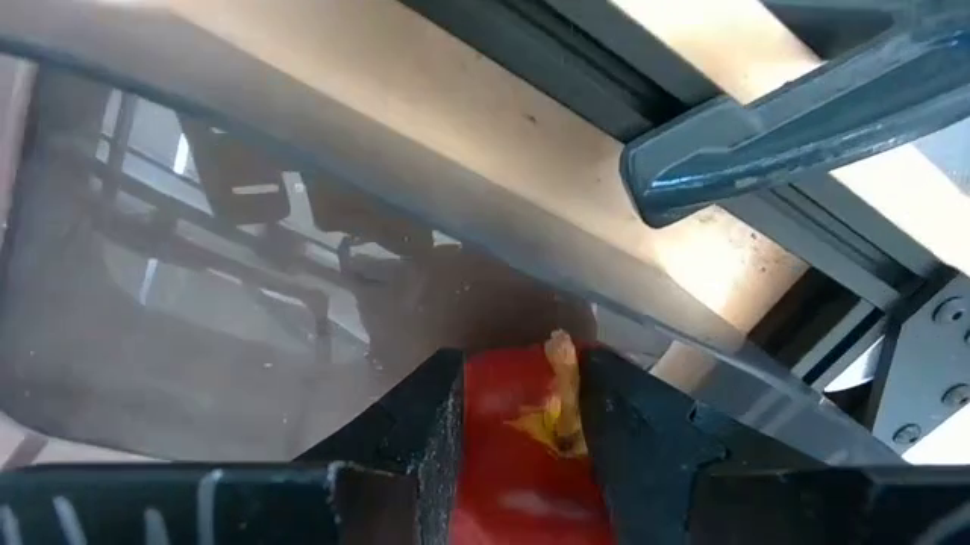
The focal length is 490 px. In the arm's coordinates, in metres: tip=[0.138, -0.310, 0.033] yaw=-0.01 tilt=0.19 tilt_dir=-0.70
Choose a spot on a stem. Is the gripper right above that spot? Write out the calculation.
Stem: at (564, 371)
Where the gripper would land: (528, 358)
Error right in the picture ≈ 0.005 m
Error up in the picture ≈ 0.002 m
Picture right, in the arm's axes = (cos(yaw), sin(yaw)) = (cos(-0.01), sin(-0.01)) = (1.000, -0.010)
Picture up, in the arm's axes = (-sin(yaw), cos(yaw)) = (0.010, 1.000)
Move = error right * picture right + error up * picture up = 0.005 * (1.000, -0.010) + 0.002 * (0.010, 1.000) = (0.005, 0.002) m
Goal = tip + move = (0.138, -0.310) + (0.005, 0.002) = (0.143, -0.308) m
Length of the move = sqrt(0.005^2 + 0.002^2) = 0.005 m
Lined up (within 0.02 m)? 0.005 < 0.02, so yes
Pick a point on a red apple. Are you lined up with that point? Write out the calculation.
Red apple: at (508, 453)
Where the gripper would land: (528, 358)
Error right in the picture ≈ -0.008 m
Error up in the picture ≈ -0.009 m
Picture right, in the arm's axes = (cos(yaw), sin(yaw)) = (cos(-0.01), sin(-0.01)) = (1.000, -0.010)
Picture up, in the arm's axes = (-sin(yaw), cos(yaw)) = (0.010, 1.000)
Move = error right * picture right + error up * picture up = -0.008 * (1.000, -0.010) + (-0.009) * (0.010, 1.000) = (-0.008, -0.009) m
Goal = tip + move = (0.138, -0.310) + (-0.008, -0.009) = (0.130, -0.319) m
Length of the move = sqrt((-0.008)^2 + (-0.009)^2) = 0.012 m
Lined up (within 0.02 m)? 0.012 < 0.02, so yes
